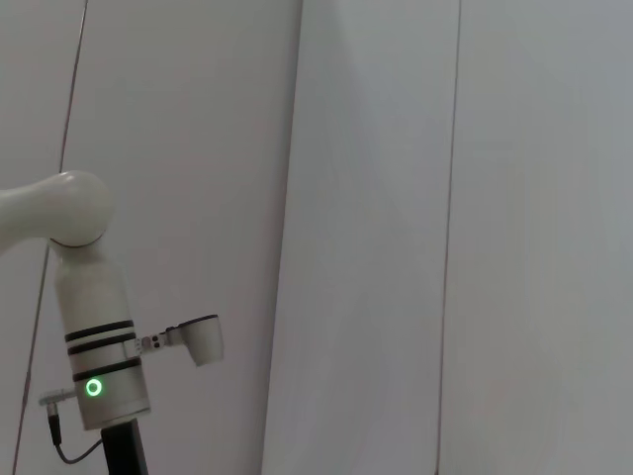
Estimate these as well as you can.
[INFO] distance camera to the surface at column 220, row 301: 0.98 m
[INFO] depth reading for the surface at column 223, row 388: 0.98 m
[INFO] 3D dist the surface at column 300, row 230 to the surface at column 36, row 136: 0.40 m
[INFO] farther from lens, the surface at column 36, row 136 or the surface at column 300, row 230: the surface at column 300, row 230
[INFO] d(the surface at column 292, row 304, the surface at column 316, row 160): 0.23 m
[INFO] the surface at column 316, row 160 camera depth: 0.94 m
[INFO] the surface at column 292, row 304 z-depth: 0.96 m
